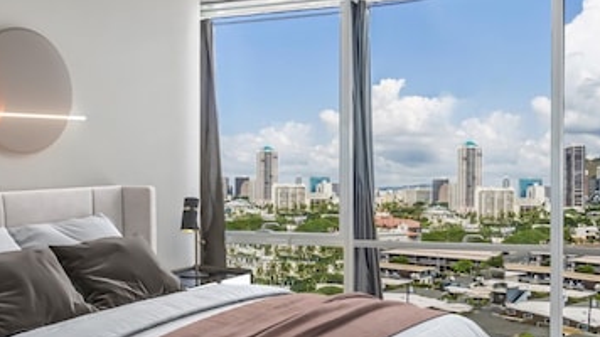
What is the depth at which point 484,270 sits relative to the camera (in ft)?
16.2

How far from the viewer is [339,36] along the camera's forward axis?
5449 millimetres

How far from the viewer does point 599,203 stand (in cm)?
454

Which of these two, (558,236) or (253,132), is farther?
(253,132)

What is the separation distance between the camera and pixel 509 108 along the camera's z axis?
485 cm

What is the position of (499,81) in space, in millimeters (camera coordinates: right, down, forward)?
(1293, -561, 4876)

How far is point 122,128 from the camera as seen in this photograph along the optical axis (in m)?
4.98

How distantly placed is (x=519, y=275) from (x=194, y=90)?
267 cm

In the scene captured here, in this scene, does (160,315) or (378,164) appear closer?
(160,315)

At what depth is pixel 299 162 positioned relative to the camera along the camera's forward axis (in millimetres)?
5608

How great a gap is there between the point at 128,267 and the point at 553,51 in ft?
9.33

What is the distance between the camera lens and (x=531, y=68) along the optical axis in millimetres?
4773

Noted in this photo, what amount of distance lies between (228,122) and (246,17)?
80 centimetres

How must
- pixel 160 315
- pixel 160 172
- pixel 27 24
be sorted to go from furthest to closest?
pixel 160 172 > pixel 27 24 > pixel 160 315

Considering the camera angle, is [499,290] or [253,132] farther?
[253,132]

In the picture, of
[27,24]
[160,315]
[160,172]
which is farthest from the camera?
[160,172]

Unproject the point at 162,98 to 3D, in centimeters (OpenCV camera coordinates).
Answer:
(-96, -49, 532)

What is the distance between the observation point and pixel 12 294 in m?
3.27

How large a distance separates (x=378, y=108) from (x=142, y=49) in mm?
1661

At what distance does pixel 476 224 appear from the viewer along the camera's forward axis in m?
4.97

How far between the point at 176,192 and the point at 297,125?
3.33 feet

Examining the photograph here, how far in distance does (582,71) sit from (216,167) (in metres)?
2.68

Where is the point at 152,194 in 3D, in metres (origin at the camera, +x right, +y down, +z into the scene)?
(-0.95, 0.17, 4.90)
